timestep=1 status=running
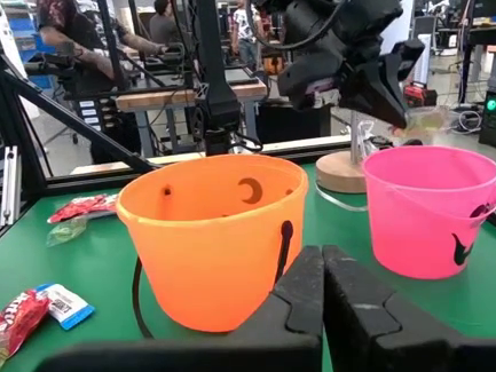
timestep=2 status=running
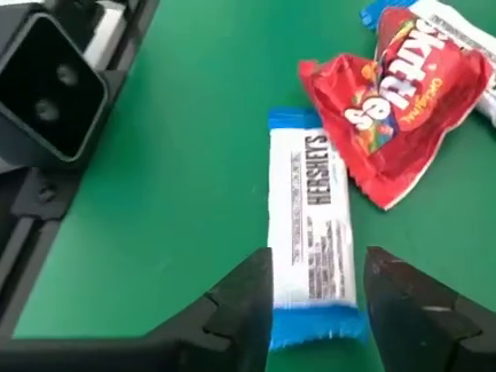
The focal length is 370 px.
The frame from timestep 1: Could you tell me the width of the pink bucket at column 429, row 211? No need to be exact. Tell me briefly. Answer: About 12 centimeters across.
